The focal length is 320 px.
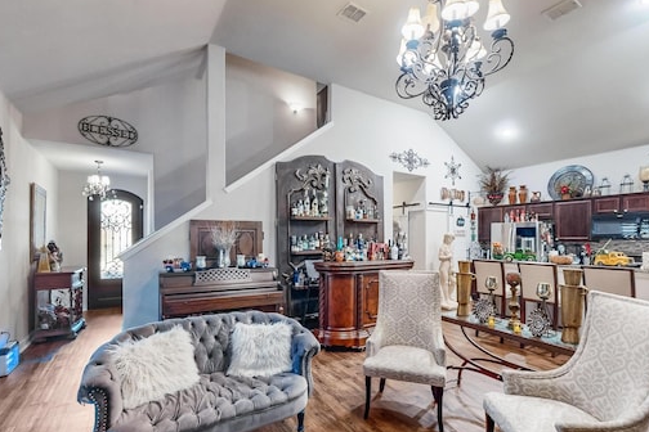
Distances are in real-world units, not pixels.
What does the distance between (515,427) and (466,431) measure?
0.83 meters

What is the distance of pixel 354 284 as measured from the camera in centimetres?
421

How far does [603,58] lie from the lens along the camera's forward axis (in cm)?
459

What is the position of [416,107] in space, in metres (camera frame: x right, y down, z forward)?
(1.81, -2.09, 6.41)

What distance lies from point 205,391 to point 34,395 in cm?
214

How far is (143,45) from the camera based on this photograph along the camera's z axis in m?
3.90

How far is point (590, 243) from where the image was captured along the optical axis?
19.0ft

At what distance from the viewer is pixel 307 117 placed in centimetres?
648

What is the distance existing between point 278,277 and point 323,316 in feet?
3.22

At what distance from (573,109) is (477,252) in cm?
327

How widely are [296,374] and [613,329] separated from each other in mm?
1967

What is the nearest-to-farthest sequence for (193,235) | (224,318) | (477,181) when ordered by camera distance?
(224,318)
(193,235)
(477,181)

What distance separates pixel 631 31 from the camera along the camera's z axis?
418 centimetres

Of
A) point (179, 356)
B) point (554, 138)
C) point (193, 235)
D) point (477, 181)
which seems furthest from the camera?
point (477, 181)

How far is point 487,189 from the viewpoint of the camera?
23.9ft

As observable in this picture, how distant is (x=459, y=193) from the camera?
7.04m

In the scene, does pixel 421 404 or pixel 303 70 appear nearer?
pixel 421 404

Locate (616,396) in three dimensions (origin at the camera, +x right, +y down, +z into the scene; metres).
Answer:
(1.52, 0.94, 1.57)

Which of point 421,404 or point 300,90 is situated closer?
point 421,404

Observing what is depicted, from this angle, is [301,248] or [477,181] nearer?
[301,248]

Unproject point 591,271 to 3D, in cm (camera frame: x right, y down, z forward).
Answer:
(316, 67, 367)

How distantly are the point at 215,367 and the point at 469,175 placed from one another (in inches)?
265

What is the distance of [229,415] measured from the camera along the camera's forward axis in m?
1.84
